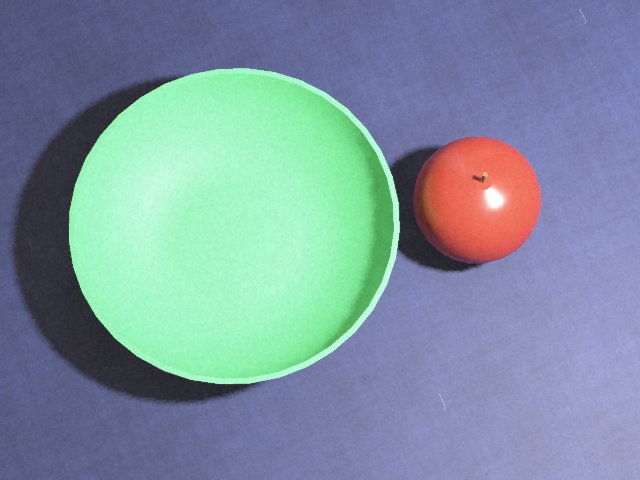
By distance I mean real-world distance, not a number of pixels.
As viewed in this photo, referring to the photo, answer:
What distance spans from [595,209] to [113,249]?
10.89 inches

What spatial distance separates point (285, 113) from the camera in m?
0.778

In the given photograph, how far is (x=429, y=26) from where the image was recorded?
0.819 metres

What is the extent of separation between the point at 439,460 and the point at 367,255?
0.119 meters

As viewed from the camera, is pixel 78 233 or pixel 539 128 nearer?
pixel 78 233

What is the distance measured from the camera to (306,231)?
0.778 metres

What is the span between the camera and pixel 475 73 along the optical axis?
0.810 m

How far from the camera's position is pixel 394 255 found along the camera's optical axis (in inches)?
28.81

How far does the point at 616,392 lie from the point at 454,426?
9.2cm

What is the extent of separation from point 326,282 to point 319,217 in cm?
4.0

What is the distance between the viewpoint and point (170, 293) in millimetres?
767

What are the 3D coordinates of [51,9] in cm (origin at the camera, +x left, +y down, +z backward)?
(16.3, -14.0, -82.4)

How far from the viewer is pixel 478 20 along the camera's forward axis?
2.691 ft

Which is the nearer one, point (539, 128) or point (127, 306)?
point (127, 306)

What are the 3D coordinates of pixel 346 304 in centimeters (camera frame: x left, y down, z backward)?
(-1.5, 3.5, -74.7)

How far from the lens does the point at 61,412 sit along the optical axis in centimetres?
75.3
